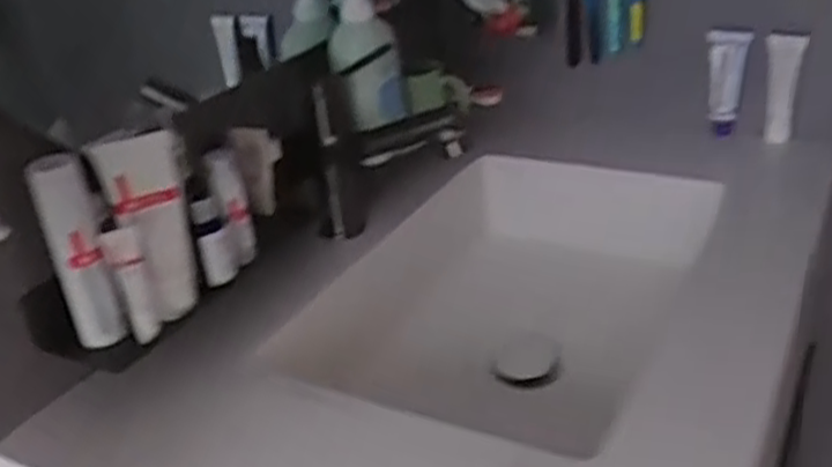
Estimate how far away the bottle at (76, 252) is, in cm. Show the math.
Edge pixels: (48, 155), (109, 346)
Real size ≈ 15.8 cm
Apparent size = sqrt((109 - 48)^2 + (346 - 155)^2) = 201 px
Focal length ≈ 850 px
Depth = focal length * real size / apparent size = 850 * 15.8 / 201 = 66.8 cm
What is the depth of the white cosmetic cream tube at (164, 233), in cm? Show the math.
Edge pixels: (112, 139), (191, 310)
Real size ≈ 15.4 cm
Apparent size = sqrt((191 - 112)^2 + (310 - 139)^2) = 188 px
Depth = focal length * real size / apparent size = 850 * 15.4 / 188 = 69.6 cm
